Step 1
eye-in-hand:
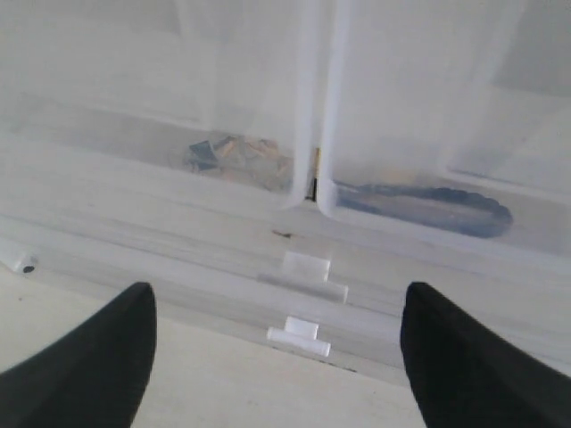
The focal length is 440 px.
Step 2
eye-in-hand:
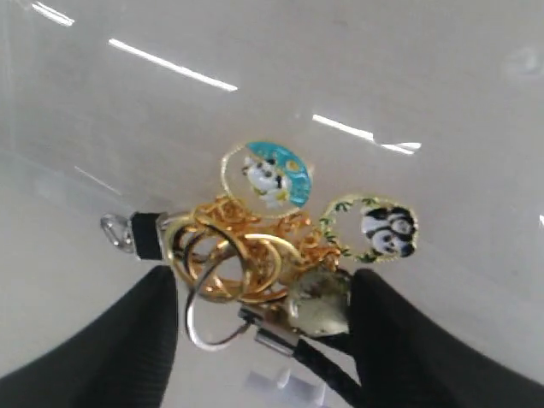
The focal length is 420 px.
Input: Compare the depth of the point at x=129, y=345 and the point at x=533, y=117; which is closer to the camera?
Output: The point at x=129, y=345.
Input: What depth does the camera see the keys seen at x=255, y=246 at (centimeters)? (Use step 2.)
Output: 12.3 cm from the camera.
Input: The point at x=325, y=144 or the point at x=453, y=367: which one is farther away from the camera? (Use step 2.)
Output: The farther one is the point at x=325, y=144.
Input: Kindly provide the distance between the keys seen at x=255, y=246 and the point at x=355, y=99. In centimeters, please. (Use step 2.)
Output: Somewhere around 5.4 cm.
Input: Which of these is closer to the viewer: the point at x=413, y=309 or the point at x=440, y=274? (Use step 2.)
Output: The point at x=413, y=309 is in front.
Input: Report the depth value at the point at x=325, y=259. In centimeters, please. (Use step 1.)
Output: Roughly 15.0 cm from the viewpoint.
